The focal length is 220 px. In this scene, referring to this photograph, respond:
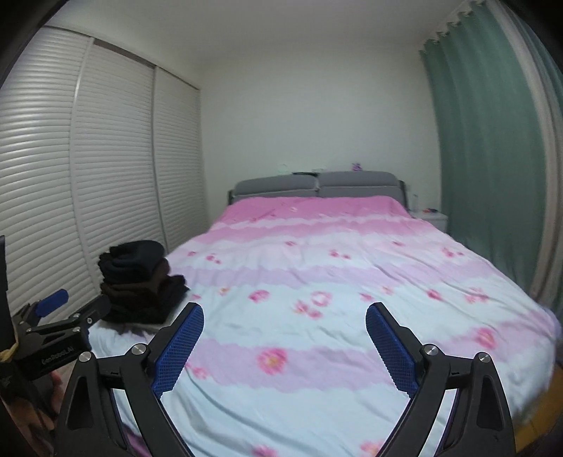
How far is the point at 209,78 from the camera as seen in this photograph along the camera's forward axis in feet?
7.039

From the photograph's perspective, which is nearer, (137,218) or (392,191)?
(137,218)

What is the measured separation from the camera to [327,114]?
2.168m

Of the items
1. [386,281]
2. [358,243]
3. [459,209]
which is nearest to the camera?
[386,281]

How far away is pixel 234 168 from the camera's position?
2516mm

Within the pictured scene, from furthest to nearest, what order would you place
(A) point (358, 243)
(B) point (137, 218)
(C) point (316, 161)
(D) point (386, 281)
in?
(C) point (316, 161) > (B) point (137, 218) > (A) point (358, 243) > (D) point (386, 281)

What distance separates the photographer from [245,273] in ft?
2.850

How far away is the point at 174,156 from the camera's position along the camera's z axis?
192.9 cm

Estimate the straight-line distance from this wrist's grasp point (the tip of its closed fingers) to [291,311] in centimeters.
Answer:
52.1

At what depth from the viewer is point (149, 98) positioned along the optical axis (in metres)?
1.386

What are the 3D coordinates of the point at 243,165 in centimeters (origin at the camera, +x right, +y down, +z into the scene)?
(-50.5, -93.1, 249.2)

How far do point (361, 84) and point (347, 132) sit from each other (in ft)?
2.239

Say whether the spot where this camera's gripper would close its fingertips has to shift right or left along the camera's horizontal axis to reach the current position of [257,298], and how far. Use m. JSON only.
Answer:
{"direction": "left", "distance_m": 0.087}

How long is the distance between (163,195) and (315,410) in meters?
2.065

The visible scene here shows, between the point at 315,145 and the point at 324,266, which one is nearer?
the point at 324,266

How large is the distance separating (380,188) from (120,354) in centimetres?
234.6

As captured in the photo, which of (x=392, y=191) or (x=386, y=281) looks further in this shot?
(x=392, y=191)

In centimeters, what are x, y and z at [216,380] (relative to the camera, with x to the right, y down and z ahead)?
(-15.7, 31.9, 40.6)

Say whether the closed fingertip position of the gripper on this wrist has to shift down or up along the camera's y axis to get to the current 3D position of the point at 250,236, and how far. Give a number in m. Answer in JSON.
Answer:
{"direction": "up", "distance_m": 0.067}

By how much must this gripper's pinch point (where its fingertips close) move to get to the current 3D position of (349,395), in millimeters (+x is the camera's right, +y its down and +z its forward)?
(132, 281, 221)

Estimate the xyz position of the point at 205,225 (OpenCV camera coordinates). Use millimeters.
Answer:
(-1023, -206, 2667)

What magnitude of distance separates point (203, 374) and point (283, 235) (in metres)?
0.945

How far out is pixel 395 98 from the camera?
191.2cm

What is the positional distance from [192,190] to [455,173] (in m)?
2.962

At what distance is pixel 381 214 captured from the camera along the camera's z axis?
1.478 metres

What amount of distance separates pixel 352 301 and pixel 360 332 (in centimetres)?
11.3

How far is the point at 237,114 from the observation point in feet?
7.545
